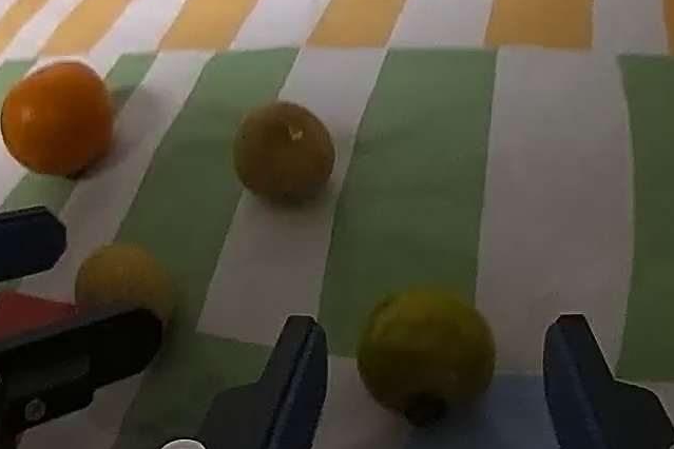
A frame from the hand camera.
[request] depth from camera for the yellow-green citrus fruit
I need it in mm. A rough figure will do. Just the number.
[reply] 121
[request] need width of the yellow-green citrus fruit
I need it in mm. A rough figure will do. Just the number.
[reply] 28
